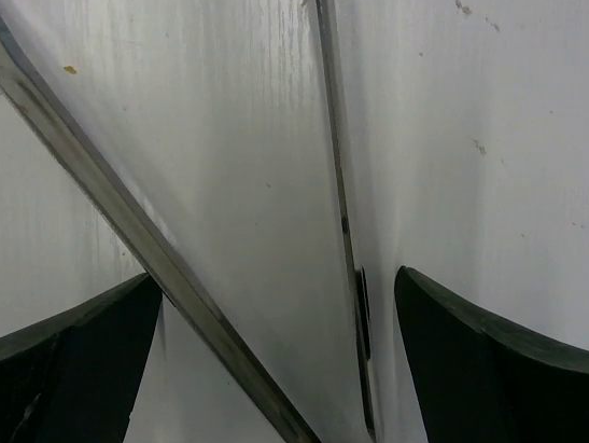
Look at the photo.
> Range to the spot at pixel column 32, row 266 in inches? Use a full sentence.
The camera sees the spot at pixel column 32, row 266 at a depth of 5.8 in.
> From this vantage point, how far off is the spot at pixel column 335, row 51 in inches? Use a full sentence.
The spot at pixel column 335, row 51 lies at roughly 5.4 in from the camera.
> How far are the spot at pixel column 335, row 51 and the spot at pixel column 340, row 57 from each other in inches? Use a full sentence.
The straight-line distance between the spot at pixel column 335, row 51 and the spot at pixel column 340, row 57 is 0.1 in.
